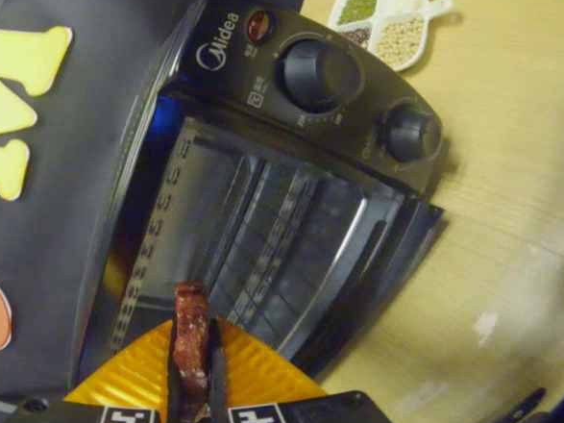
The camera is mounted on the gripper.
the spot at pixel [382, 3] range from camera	9.9 inches
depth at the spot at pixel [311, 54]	4.1 inches
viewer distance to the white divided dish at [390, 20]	9.6 inches
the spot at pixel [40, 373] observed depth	16.9 inches
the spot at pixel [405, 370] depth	6.8 inches
